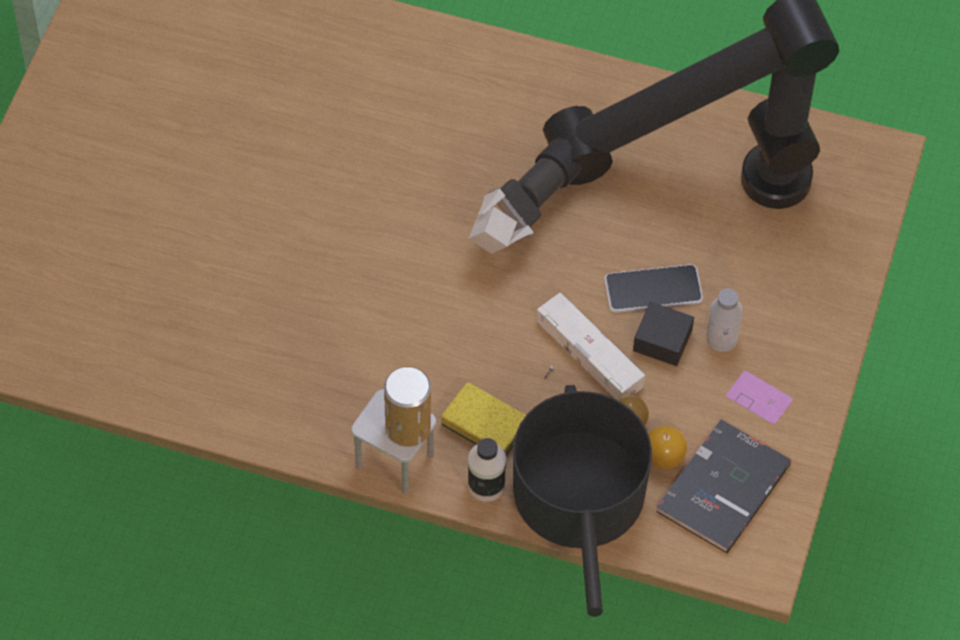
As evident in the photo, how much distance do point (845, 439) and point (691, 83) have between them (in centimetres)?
110.5

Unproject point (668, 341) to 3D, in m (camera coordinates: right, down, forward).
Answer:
(0.281, 0.032, 4.491)

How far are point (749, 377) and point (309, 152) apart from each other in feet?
2.571

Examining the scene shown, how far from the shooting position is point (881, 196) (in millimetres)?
4681

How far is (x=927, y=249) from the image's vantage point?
5573 mm

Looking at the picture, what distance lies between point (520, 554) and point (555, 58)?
92.7 centimetres

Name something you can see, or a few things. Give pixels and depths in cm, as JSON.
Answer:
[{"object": "sponge", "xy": [482, 417], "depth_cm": 443.5}, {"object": "phone", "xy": [653, 288], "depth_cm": 457.8}]

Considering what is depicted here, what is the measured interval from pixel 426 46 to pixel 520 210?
0.405m

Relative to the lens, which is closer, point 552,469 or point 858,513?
point 552,469

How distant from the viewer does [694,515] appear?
4.367m

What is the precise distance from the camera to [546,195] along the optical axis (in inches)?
180.57

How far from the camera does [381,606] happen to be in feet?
16.984

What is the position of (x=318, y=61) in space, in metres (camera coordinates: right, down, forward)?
(-0.258, -0.413, 4.806)

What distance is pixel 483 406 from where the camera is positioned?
444.5 cm

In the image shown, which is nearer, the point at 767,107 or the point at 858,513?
the point at 767,107

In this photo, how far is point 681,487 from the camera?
4.391m

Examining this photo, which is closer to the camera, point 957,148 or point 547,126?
point 547,126

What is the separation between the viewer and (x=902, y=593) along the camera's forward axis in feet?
17.063
